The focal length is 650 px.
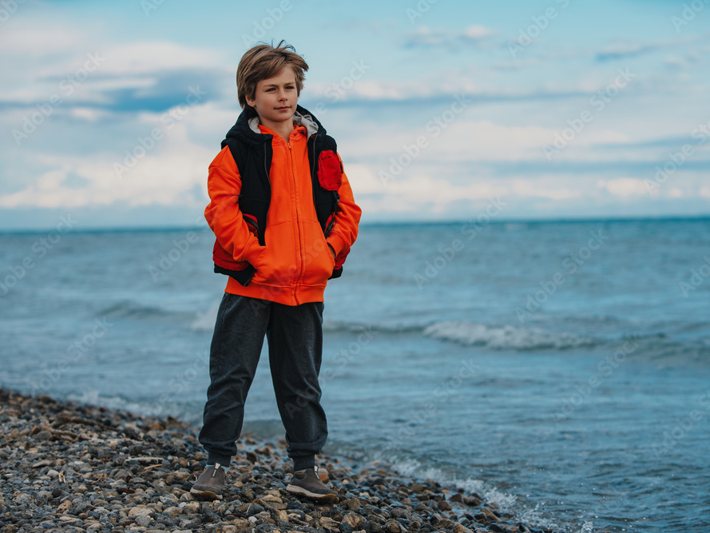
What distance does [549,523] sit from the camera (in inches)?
182

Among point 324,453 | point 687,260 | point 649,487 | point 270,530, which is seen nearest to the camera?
point 270,530

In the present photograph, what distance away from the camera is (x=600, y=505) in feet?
16.0

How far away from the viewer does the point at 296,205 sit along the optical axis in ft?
11.4

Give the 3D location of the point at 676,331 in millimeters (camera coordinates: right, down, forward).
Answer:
(6467, 1302, 12997)

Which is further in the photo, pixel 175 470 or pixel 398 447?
pixel 398 447

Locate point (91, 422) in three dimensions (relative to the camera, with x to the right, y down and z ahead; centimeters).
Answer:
(-233, 138, 582)

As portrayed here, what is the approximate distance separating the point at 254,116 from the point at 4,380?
7776 millimetres

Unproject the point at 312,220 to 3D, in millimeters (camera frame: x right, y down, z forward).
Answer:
(-226, -249, 3504)

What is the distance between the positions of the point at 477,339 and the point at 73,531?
9958mm

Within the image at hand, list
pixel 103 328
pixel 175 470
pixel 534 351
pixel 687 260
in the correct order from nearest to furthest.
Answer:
1. pixel 175 470
2. pixel 534 351
3. pixel 103 328
4. pixel 687 260

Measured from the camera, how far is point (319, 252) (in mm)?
3445

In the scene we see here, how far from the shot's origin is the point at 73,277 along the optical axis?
29.0 m

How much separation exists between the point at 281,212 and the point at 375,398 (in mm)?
5114

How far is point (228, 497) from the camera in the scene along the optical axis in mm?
3758

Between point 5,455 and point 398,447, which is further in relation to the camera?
point 398,447

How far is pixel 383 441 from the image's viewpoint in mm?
6554

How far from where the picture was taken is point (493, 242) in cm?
4781

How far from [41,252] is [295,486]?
54.0 metres

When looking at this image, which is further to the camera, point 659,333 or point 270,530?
point 659,333

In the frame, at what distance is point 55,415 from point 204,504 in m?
3.50

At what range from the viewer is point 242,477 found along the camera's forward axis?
4287 millimetres

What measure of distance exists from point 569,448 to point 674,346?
5.97m
